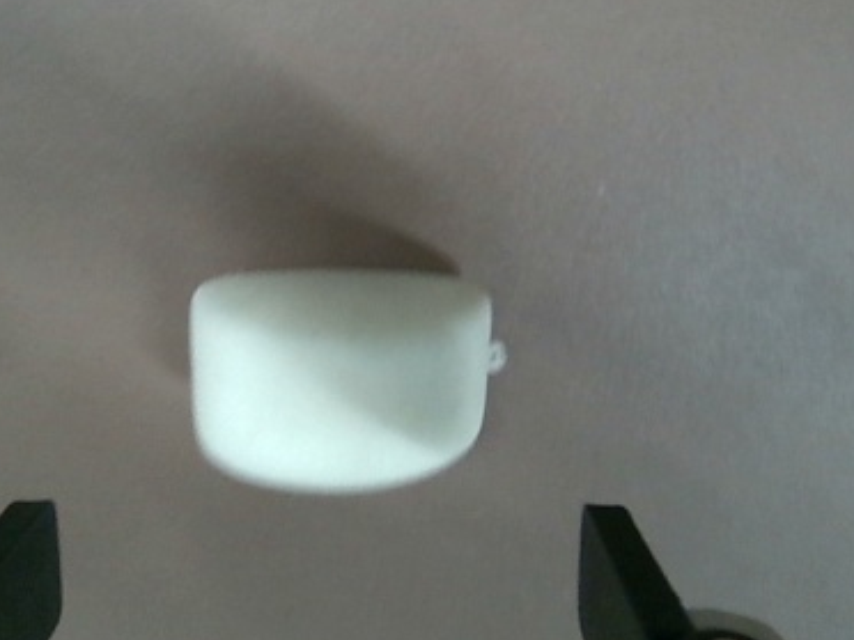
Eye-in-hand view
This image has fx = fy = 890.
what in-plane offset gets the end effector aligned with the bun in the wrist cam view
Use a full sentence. The alignment correction needed for the bun in the tool frame is 5 mm right and 31 mm up.
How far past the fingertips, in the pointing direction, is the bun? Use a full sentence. Only counting the approach direction, the bun is forward of the fingertip plane by 13 mm.
